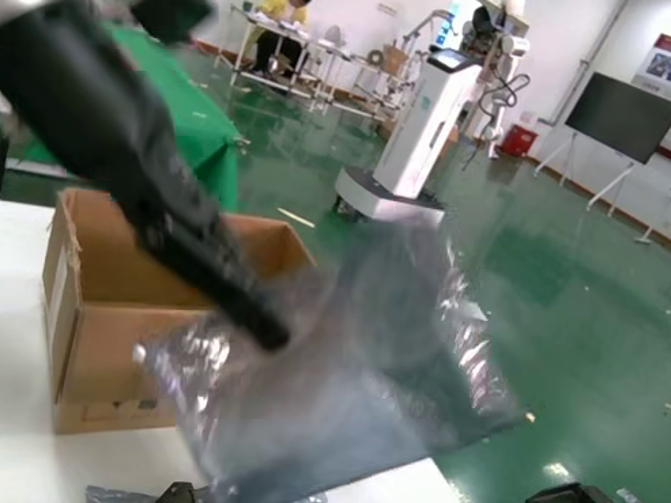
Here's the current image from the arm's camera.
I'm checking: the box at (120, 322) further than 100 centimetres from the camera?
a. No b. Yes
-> a. No
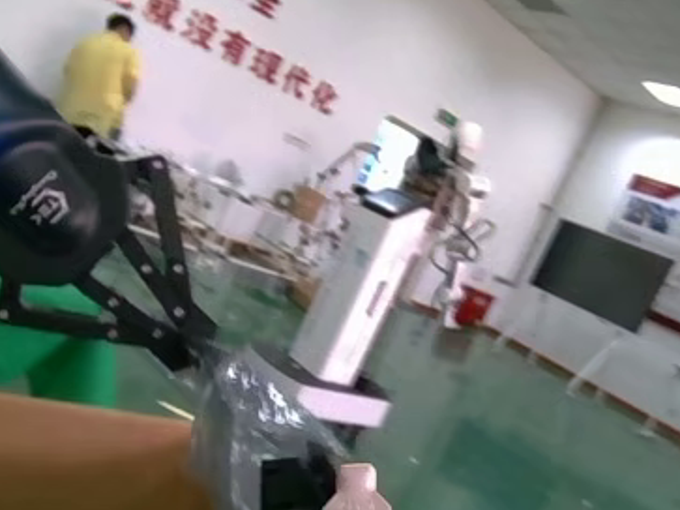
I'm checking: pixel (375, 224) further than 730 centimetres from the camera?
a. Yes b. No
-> b. No
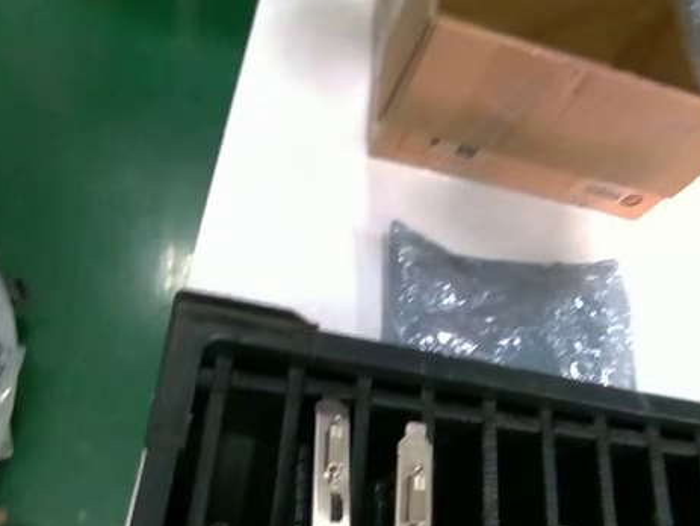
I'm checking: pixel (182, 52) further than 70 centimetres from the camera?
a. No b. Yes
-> b. Yes
